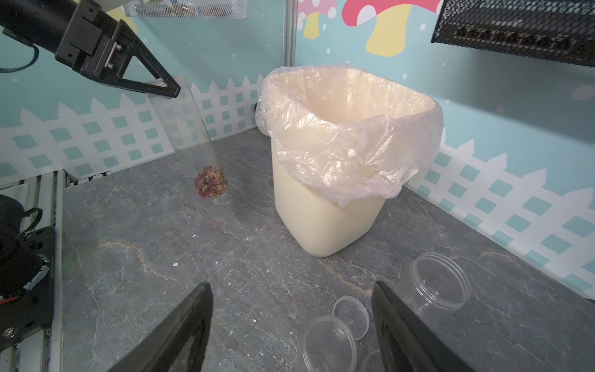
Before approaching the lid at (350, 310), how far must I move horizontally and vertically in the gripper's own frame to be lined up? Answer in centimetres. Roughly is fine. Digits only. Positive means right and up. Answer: (+9, -24)
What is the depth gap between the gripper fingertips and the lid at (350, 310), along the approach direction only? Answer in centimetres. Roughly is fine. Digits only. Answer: 15
